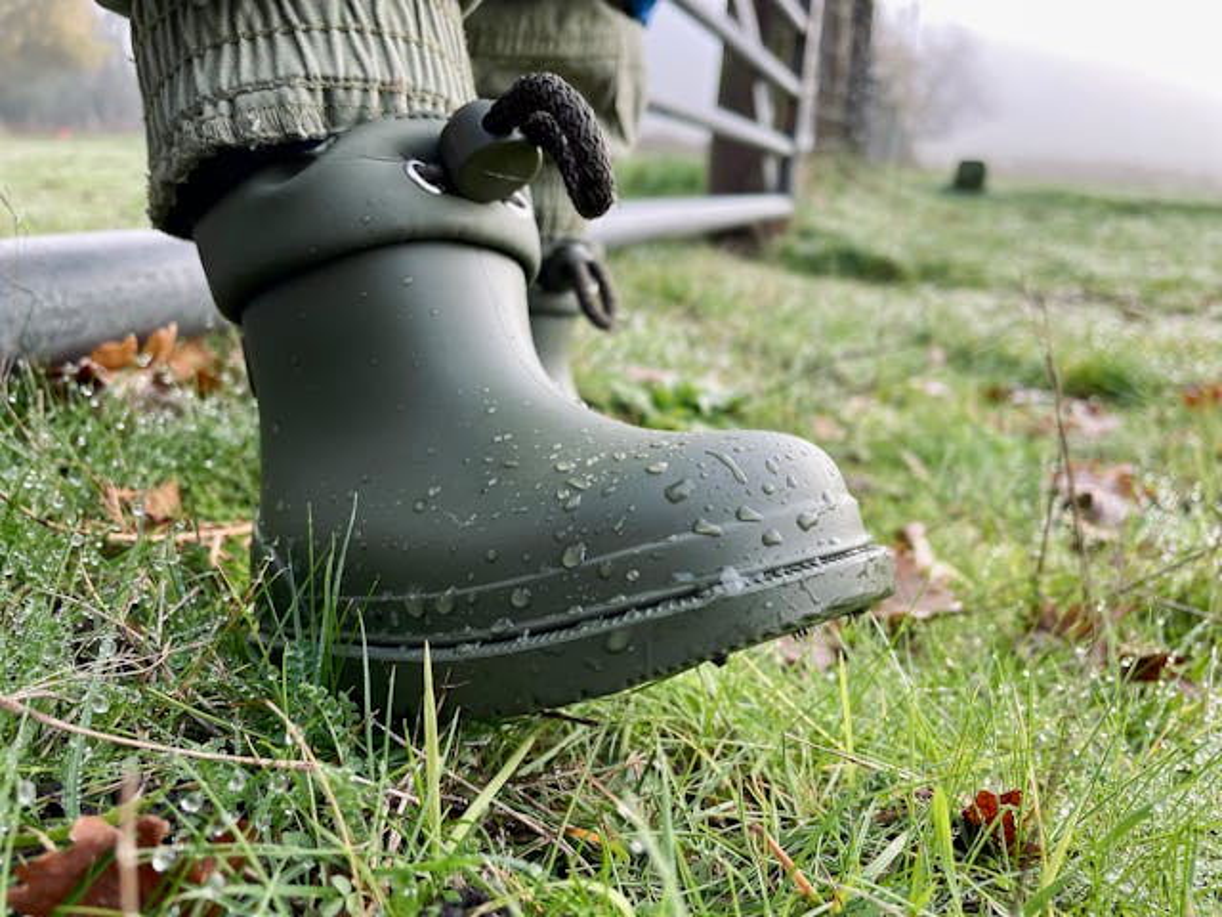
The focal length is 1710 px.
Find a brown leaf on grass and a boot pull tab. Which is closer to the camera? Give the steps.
Brown leaf on grass: at (147, 367), depth: about 68.6 cm
Boot pull tab: at (529, 128), depth: about 46.3 cm
Depths: 46.3 < 68.6
Answer: boot pull tab
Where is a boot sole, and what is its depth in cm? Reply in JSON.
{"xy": [621, 640], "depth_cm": 41.5}
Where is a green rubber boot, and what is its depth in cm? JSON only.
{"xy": [489, 459], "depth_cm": 45.8}
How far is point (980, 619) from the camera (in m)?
0.60
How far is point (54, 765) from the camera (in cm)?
39.5
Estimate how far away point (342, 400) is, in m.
0.48
